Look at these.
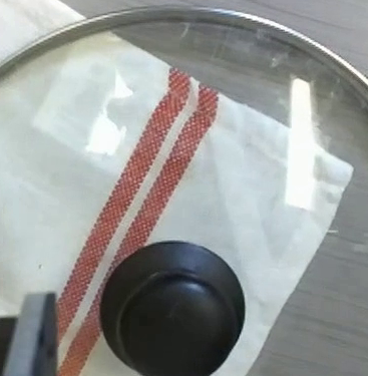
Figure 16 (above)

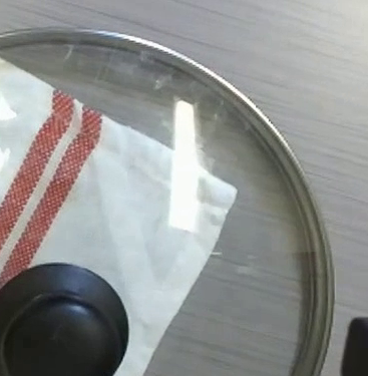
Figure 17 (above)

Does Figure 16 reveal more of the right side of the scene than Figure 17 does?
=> no
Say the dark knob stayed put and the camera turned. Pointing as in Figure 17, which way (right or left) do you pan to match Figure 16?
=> left
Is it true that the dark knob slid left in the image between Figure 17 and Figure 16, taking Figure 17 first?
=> no
